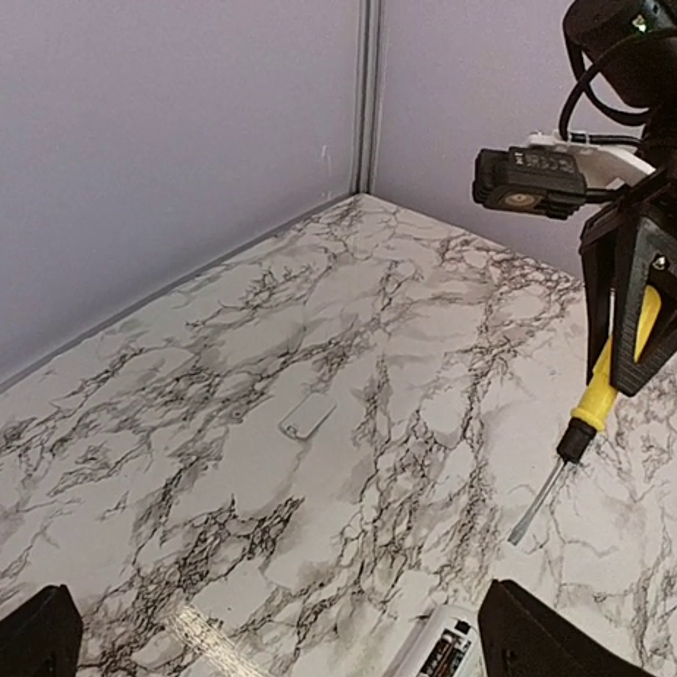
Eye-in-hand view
Distance from the fingertips to the screwdriver at (589, 418): 18 cm.
